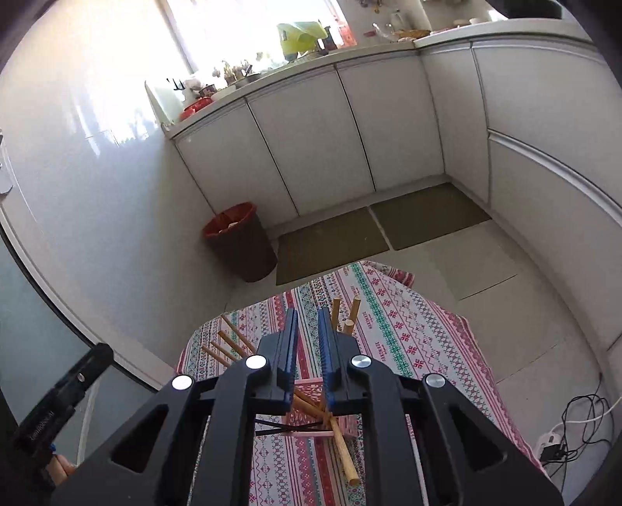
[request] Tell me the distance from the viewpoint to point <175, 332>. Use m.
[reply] 0.663 m from the camera.
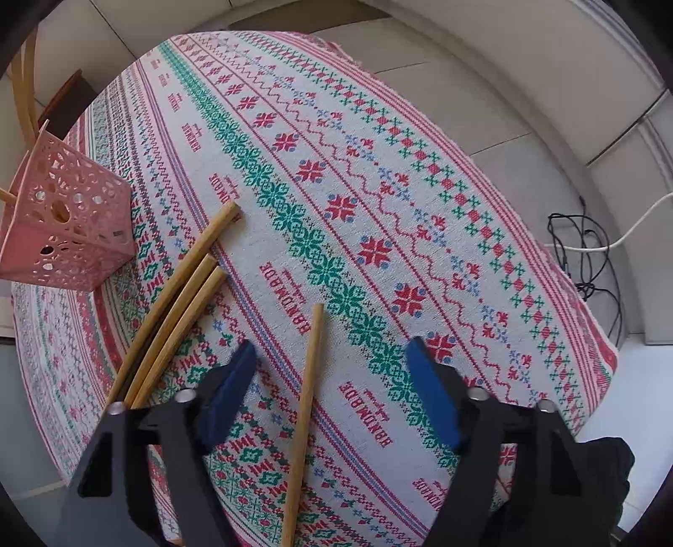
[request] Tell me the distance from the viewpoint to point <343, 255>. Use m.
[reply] 0.126 m from the camera.
